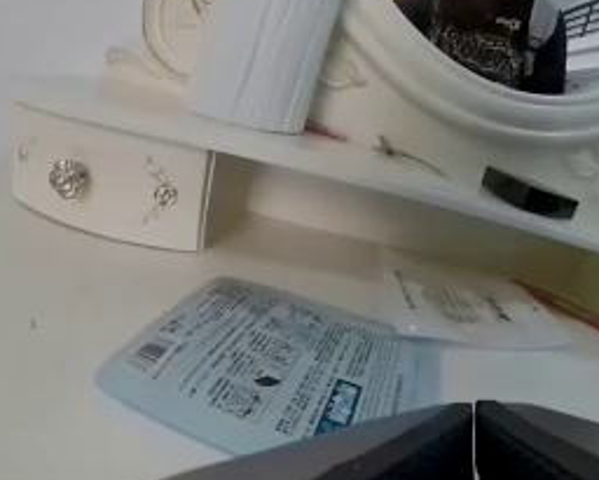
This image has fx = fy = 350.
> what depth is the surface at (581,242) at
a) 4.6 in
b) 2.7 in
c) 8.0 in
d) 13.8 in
c) 8.0 in
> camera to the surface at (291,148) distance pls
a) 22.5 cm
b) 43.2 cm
a) 22.5 cm
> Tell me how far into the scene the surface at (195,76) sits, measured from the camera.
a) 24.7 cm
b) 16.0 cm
a) 24.7 cm
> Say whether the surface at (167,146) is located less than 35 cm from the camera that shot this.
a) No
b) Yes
b) Yes
